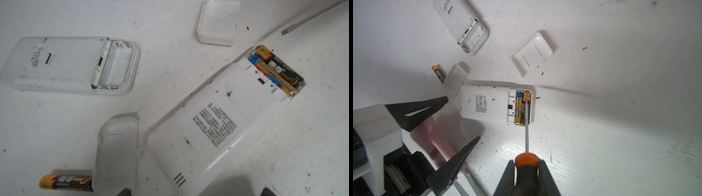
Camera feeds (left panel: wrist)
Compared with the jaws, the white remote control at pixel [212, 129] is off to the right.
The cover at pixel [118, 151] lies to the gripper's left.
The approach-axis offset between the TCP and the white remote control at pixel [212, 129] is 2.6 cm.
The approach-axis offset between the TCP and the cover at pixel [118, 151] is 3.4 cm.
